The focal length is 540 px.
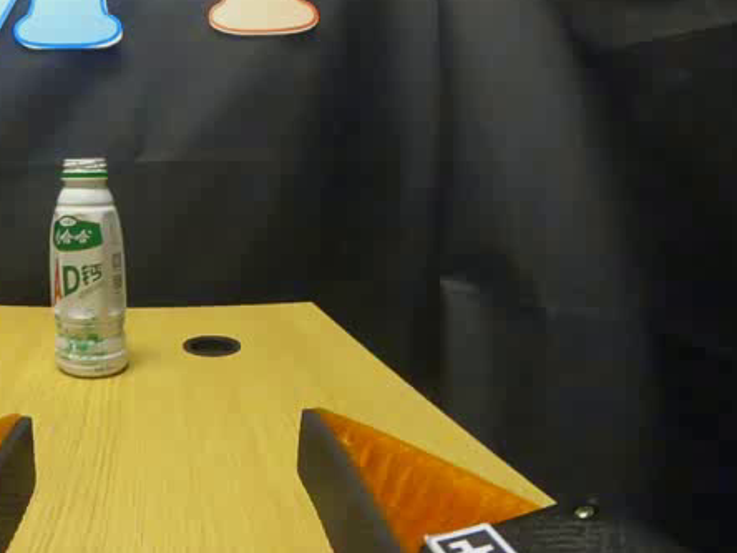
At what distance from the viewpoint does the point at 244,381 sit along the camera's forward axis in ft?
1.31

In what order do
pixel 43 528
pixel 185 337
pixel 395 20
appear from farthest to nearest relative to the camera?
pixel 395 20 > pixel 185 337 > pixel 43 528

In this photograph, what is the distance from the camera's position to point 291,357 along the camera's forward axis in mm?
461

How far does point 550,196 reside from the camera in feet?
2.16

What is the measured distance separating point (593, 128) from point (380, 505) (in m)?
0.63

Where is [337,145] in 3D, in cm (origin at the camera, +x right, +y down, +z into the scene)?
(-3.7, -20.3, 72.7)

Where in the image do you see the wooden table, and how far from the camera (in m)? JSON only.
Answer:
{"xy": [161, 537], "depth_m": 0.201}

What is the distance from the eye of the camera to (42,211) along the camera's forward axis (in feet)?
1.84

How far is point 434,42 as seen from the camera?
30.00 inches

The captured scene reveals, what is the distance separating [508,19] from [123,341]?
0.68m

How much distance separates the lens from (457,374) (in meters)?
0.75

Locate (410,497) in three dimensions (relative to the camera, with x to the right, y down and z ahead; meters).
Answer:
(0.013, 0.056, 0.113)

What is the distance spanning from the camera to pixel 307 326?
0.56 m

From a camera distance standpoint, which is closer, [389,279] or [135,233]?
[135,233]

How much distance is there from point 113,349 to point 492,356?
495 millimetres

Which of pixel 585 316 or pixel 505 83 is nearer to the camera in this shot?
pixel 585 316

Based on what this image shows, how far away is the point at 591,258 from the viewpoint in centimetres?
62.4

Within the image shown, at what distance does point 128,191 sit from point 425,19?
540 millimetres
